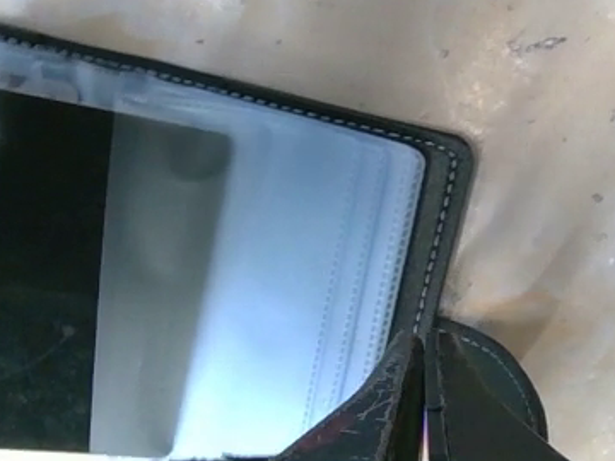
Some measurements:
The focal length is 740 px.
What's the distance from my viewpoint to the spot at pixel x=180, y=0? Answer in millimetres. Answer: Along the camera's viewing axis, the spot at pixel x=180, y=0 is 171 millimetres out.
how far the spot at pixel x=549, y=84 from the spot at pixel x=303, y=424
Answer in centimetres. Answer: The distance separating the spot at pixel x=549, y=84 and the spot at pixel x=303, y=424 is roughly 9.9 centimetres.
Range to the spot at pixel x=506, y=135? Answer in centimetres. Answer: Looking through the camera, the spot at pixel x=506, y=135 is about 15.2 centimetres away.
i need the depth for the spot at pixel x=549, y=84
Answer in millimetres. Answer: In this image, the depth of the spot at pixel x=549, y=84 is roughly 146 millimetres.
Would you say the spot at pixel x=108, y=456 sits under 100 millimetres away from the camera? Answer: No
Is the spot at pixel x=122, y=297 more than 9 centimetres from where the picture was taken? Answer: Yes
